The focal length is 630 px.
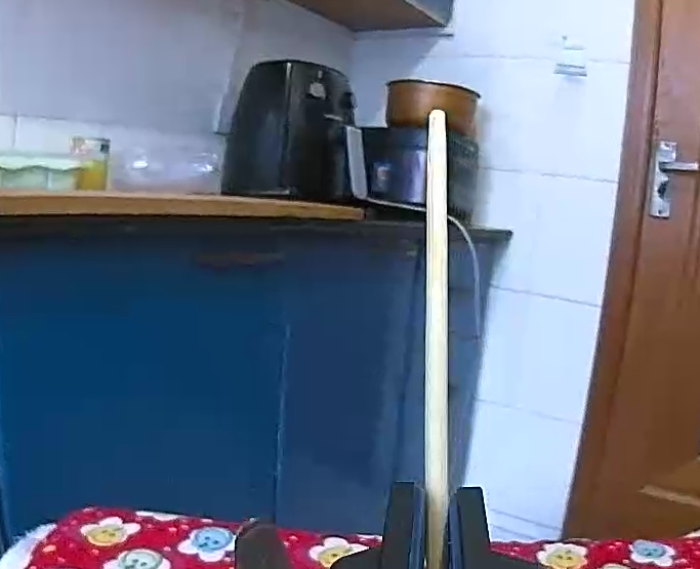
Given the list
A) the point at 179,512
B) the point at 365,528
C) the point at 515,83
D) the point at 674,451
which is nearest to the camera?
the point at 179,512

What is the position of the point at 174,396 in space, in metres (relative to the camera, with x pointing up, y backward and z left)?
(-0.136, -0.770, 0.223)

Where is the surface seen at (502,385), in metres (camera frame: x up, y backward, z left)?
(-0.259, -1.572, -0.388)

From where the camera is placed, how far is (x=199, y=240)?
2.517 ft

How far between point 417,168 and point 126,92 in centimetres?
65.6

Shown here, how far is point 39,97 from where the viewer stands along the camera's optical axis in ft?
3.391

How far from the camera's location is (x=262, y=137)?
1.199 meters

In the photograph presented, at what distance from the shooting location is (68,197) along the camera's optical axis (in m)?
0.587

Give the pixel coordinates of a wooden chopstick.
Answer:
(437, 354)

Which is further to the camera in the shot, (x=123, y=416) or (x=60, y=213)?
(x=123, y=416)

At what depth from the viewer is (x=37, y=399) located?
60.2 cm

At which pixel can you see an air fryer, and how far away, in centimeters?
(293,128), 117.2 centimeters

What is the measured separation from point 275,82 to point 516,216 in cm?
69.6

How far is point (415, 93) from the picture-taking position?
142.9 cm

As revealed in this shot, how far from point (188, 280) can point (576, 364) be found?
1.044 m

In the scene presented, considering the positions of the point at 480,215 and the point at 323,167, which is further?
the point at 480,215

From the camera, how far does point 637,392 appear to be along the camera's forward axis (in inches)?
54.11

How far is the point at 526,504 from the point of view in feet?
5.076

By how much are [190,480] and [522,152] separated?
1126 mm
